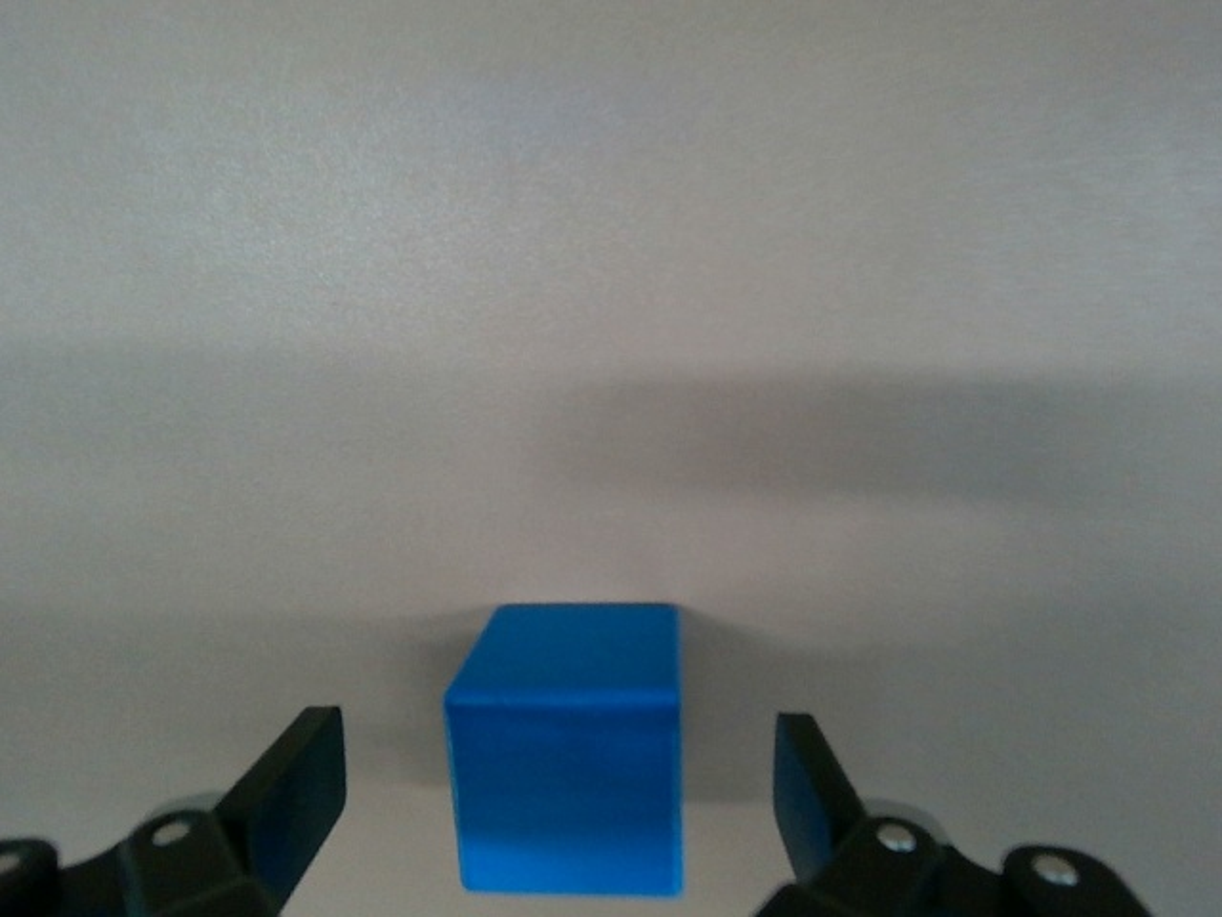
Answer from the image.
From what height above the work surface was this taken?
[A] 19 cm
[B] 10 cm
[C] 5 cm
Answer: A
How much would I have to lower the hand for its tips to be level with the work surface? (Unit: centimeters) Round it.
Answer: 4 cm
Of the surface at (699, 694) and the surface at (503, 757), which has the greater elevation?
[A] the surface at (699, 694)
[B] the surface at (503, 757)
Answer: B
